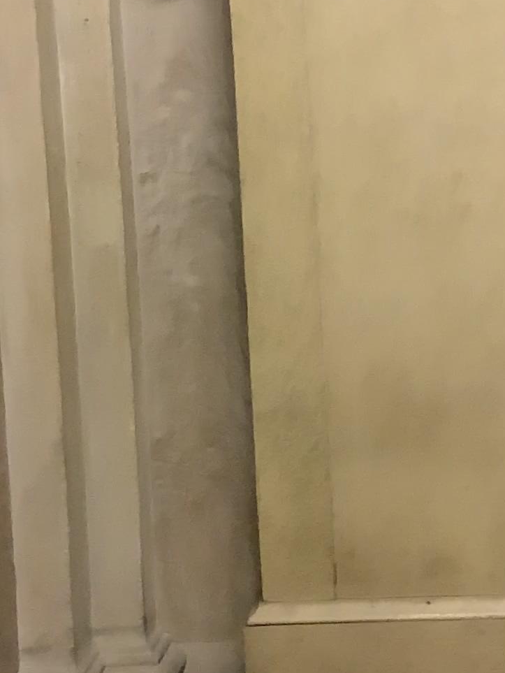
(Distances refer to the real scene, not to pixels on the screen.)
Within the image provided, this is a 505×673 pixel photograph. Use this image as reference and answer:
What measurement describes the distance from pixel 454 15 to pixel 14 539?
2.02m

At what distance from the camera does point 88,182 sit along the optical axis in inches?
137

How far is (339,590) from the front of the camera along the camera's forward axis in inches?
135

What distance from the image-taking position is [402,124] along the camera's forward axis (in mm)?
3297

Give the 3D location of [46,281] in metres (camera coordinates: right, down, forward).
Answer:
(-0.63, -0.17, 3.42)

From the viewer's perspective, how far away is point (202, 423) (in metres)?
3.68

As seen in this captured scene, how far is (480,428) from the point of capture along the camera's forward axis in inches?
131

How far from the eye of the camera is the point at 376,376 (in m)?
3.36

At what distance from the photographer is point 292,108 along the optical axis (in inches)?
131

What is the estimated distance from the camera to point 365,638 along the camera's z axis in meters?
3.36

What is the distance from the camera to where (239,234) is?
11.1ft

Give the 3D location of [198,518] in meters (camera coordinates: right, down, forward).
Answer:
(-0.18, 0.59, 3.70)

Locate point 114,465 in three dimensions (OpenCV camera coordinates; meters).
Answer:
(-0.44, 0.41, 3.59)
